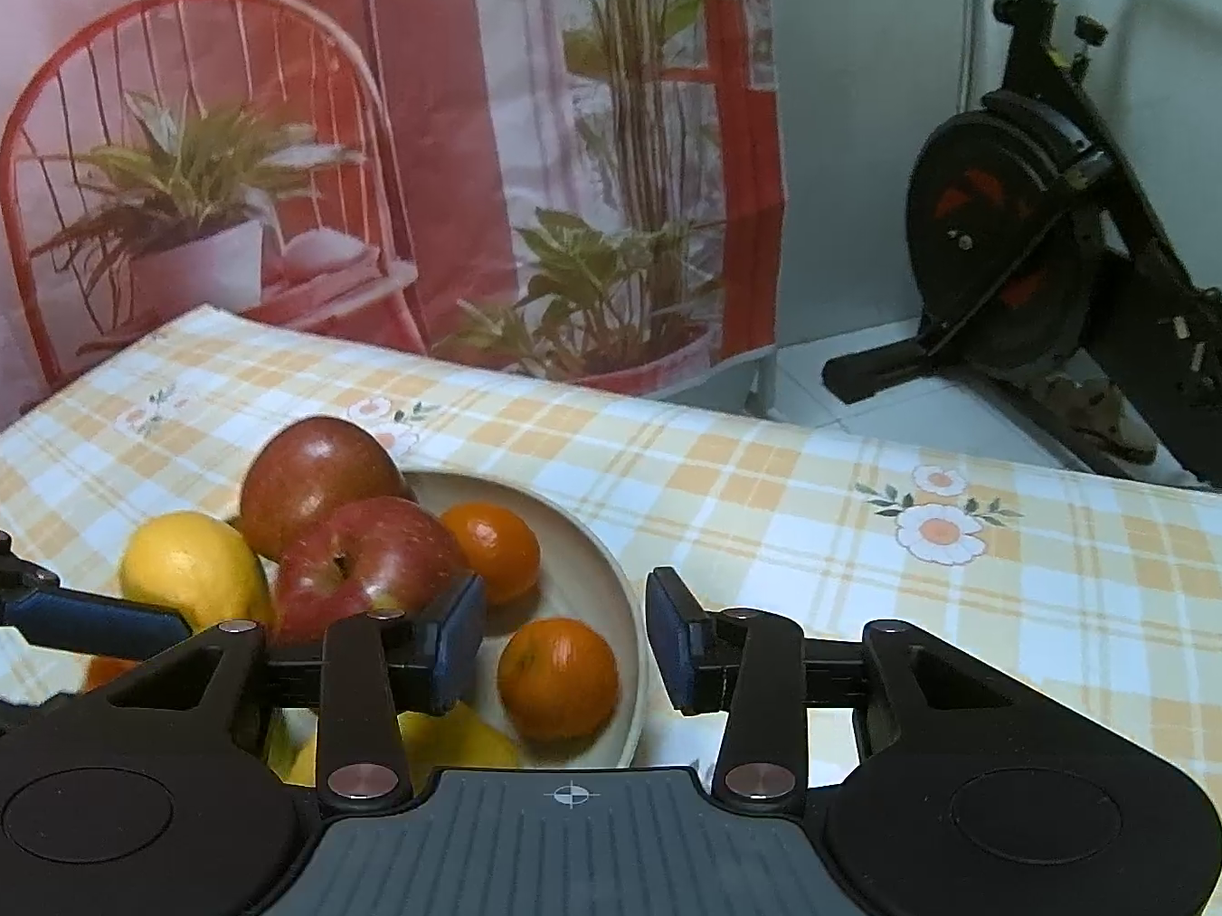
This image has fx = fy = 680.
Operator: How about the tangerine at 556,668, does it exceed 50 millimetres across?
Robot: No.
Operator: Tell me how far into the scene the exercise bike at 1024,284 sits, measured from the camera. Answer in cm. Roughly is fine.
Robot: 90 centimetres.
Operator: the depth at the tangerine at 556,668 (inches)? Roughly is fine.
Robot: 7 inches.
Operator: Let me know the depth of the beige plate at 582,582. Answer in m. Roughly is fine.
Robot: 0.22 metres.
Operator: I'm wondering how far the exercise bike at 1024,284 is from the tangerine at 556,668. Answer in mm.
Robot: 1090 millimetres.
